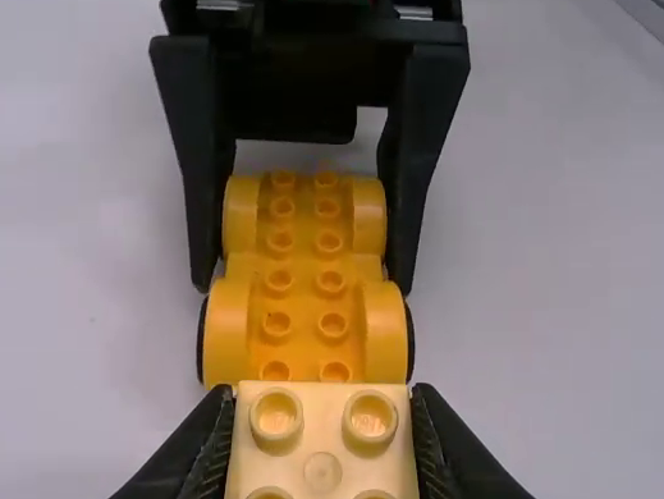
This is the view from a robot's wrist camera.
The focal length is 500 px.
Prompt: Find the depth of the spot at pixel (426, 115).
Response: Approximately 15.5 centimetres.

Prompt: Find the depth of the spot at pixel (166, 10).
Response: Approximately 15.7 centimetres.

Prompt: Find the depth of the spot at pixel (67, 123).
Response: Approximately 24.2 centimetres.

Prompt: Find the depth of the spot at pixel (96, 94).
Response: Approximately 26.2 centimetres.

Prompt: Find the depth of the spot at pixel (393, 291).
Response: Approximately 14.7 centimetres.

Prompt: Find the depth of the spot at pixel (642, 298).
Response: Approximately 19.3 centimetres.

